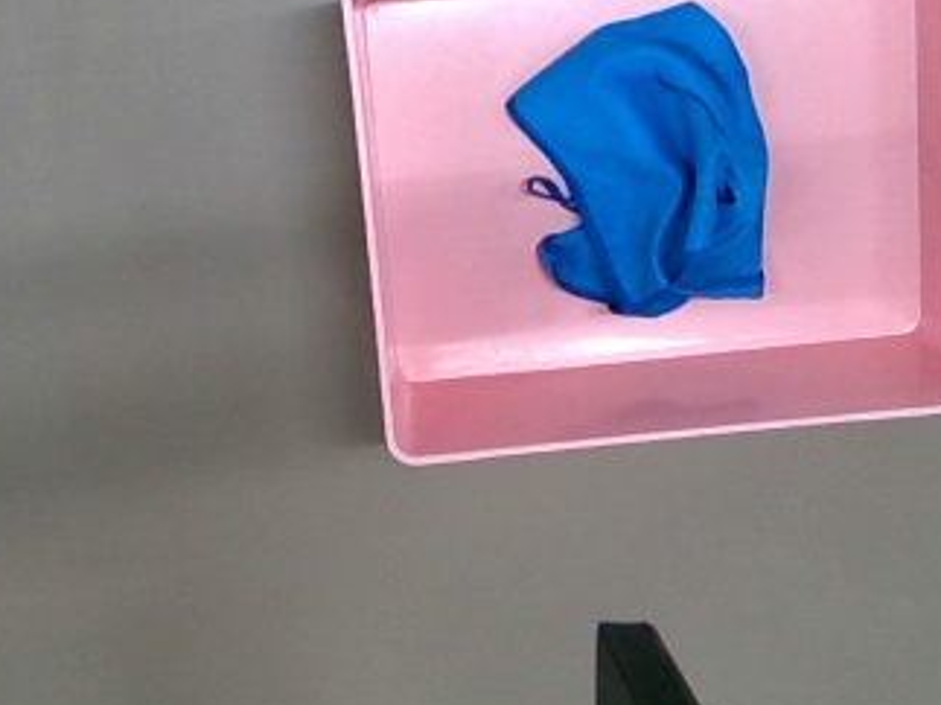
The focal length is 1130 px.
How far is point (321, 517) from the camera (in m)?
0.663
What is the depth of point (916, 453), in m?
0.649
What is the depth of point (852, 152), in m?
0.618
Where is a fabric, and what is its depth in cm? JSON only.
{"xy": [645, 117], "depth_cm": 59.7}
